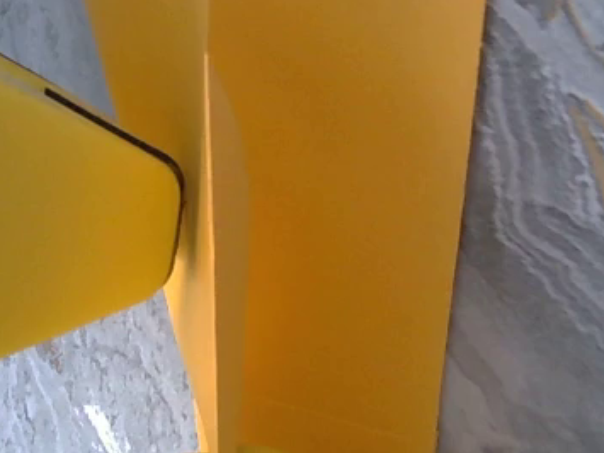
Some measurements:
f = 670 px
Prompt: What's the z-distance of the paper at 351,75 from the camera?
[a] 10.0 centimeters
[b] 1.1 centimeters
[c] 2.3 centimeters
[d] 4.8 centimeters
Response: a

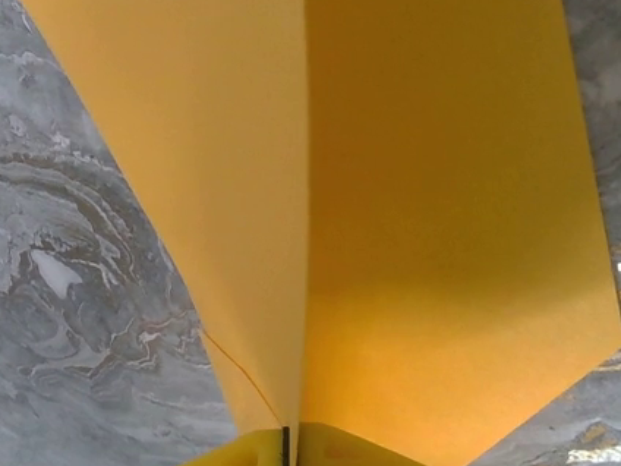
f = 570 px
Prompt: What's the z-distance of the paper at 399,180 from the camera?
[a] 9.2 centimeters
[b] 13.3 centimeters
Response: a

